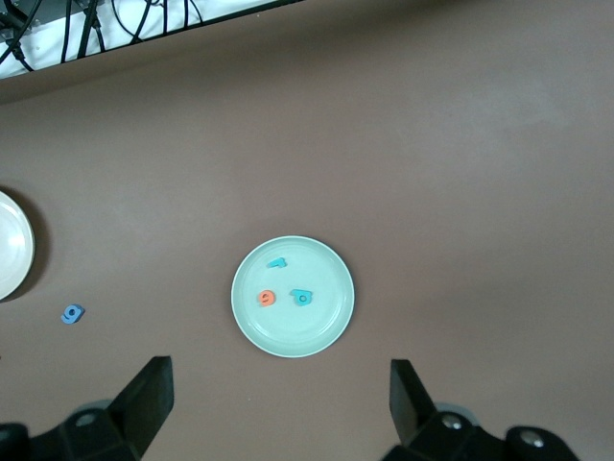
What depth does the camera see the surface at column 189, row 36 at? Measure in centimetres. Maybe 61.3 cm.
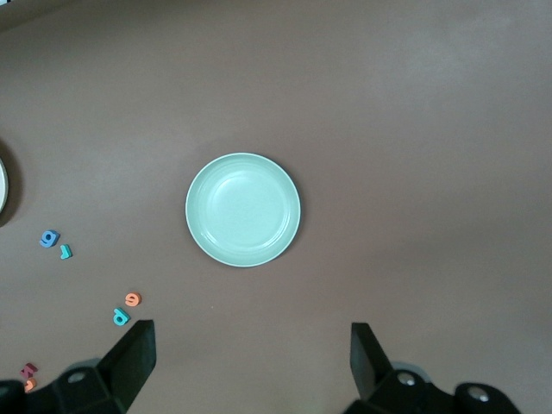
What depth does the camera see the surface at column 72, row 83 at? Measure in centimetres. Maybe 58.8 cm.
